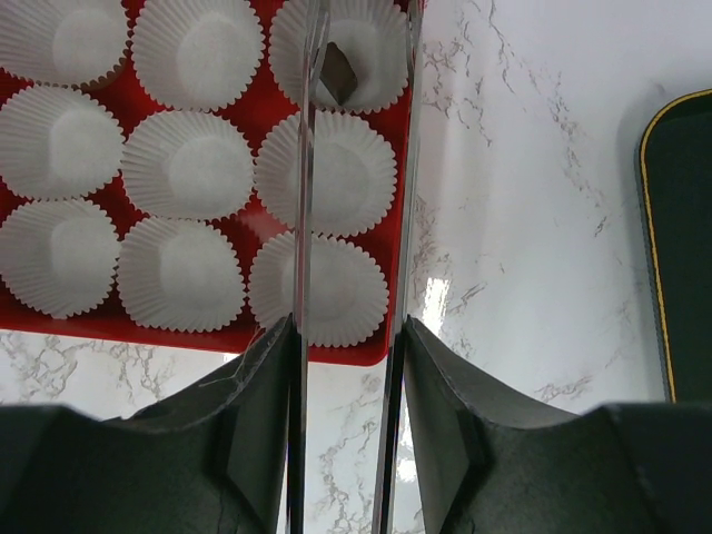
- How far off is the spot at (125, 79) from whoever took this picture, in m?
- Maybe 0.257 m.
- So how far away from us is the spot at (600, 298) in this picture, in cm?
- 26.9 cm, roughly.
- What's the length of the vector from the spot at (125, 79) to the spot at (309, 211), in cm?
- It's about 13.8 cm.
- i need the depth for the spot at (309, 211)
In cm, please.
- Somewhere near 24.7 cm.
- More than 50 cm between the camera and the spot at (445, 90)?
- No
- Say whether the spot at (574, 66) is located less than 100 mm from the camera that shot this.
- No
